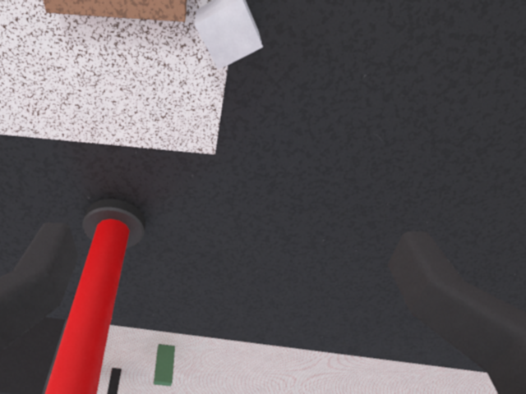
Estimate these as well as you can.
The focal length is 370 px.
**What is the forward (approach-axis) distance from the jaw tips to the cube at pixel 228,30 in cm?**
Roughly 27.0 centimeters

**You're trying to reach the surface at 270,33. Move left or right?**
Right

**Would you need to slide right to line up with the surface at 376,43? Answer yes or no.**
Yes

**Looking at the gripper, is the surface at 382,122 off to its left or its right?**
Right

